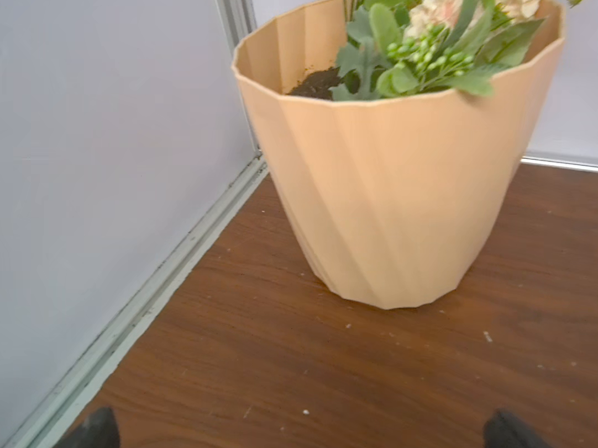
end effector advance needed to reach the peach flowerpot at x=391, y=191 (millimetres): 119
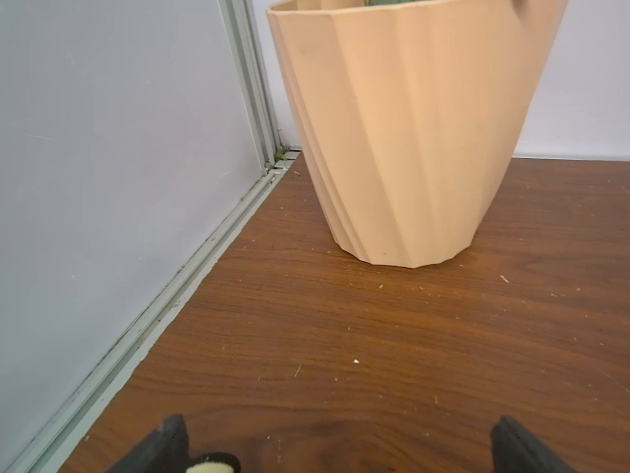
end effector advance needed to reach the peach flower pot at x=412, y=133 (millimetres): 132
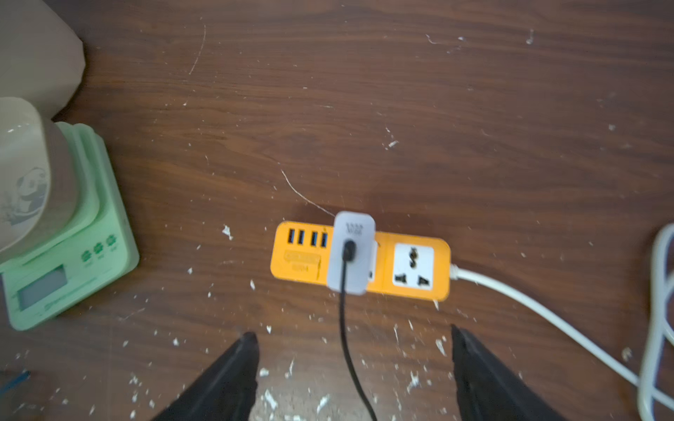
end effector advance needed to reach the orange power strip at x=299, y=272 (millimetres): 107
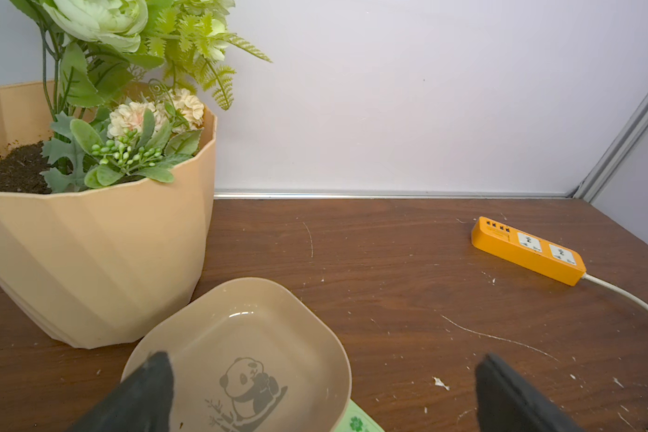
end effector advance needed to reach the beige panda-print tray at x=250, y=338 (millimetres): 129
